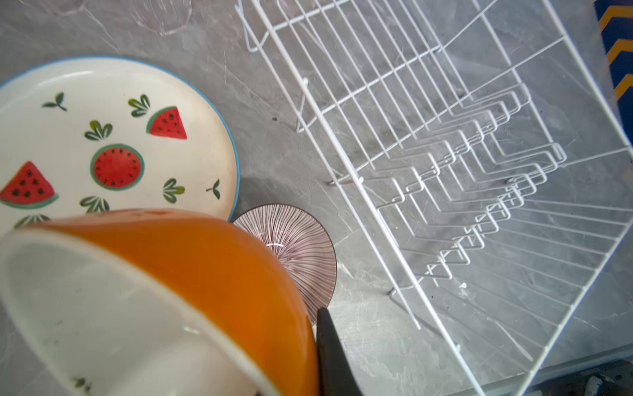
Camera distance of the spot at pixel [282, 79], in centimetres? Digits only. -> 28.7
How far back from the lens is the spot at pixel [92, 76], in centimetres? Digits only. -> 20.1
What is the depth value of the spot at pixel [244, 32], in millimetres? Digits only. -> 283
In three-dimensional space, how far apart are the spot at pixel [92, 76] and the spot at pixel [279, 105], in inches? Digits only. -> 7.0
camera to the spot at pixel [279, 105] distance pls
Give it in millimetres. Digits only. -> 281
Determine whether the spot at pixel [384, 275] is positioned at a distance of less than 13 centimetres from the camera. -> No.
